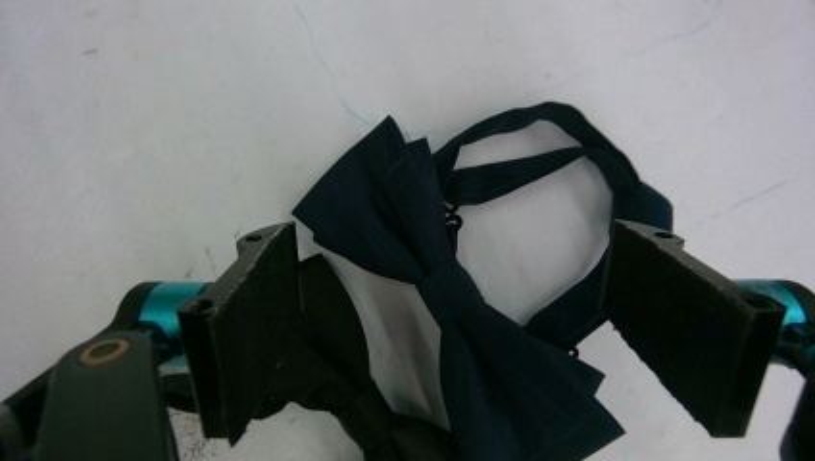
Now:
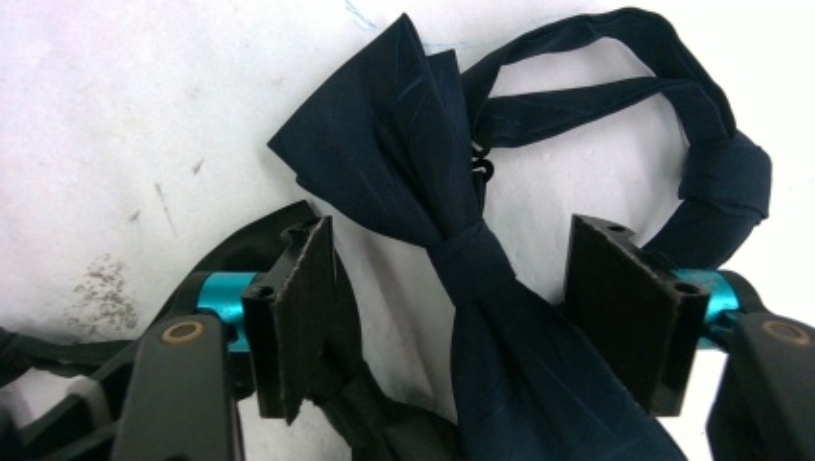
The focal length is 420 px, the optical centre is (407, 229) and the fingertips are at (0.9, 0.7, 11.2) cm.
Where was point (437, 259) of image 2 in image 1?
[423, 291]
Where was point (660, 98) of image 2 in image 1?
[587, 162]
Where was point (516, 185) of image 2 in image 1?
[483, 233]
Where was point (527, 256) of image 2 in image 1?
[497, 288]
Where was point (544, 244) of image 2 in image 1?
[510, 278]
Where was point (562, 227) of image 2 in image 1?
[523, 264]
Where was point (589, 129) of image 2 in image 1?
[534, 188]
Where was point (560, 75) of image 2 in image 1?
[509, 150]
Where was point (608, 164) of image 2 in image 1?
[553, 213]
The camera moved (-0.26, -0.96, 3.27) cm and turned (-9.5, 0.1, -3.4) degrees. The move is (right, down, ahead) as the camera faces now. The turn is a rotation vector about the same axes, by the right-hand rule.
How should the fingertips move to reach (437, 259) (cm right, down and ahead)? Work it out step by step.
In image 1: (423, 291)
Lens distortion: small
Corrected for the turn = (423, 291) rotated by (9.5, -0.1, 3.4) degrees = (420, 222)
Disparity in y = 222 - 259 = -37 px
Pixels from centre = 222 - 229 = -7 px
Depth = (focal length × move down - pixels from centre × move ahead) / disparity = (420 × (-0.96) - (-7) × 3.27) / (-37) = (-403.2 - (-22.89)) / (-37) = -380.31 / (-37) = 10.3 cm
Right of the camera = (x - centre x) × depth / focal length = (437 - 407) × 10.3 / 420 = 0.7 cm
Down from the camera = (y - centre y) × depth / focal length = (259 - 229) × 10.3 / 420 = 0.7 cm
Offset = (right, down, depth) - fingertips = (0.7, 0.7, 10.3) - (0.9, 0.7, 11.2) = (-0.2, 0.0, -0.9) cm
If I closed now, would that point be between the fingertips? yes
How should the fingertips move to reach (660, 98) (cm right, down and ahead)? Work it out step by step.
In image 1: (587, 162)
Lens distortion: small
Corrected for the turn = (587, 162) rotated by (9.5, -0.1, 3.4) degrees = (599, 100)
Disparity in x = 599 - 660 = -61 px
Pixels from centre = 599 - 407 = 192 px
Depth = (focal length × move right - pixels from centre × move ahead) / disparity = (420 × (-0.26) - 192 × 3.27) / (-61) = (-109.2 - 627.84) / (-61) = -737.04 / (-61) = 12.1 cm
Right of the camera = (x - centre x) × depth / focal length = (660 - 407) × 12.1 / 420 = 7.3 cm
Down from the camera = (y - centre y) × depth / focal length = (98 - 229) × 12.1 / 420 = -3.8 cm
Offset = (right, down, depth) - fingertips = (7.3, -3.8, 12.1) - (0.9, 0.7, 11.2) = (6.4, -4.5, 0.9) cm
If I closed now, would that point be between the fingertips? no
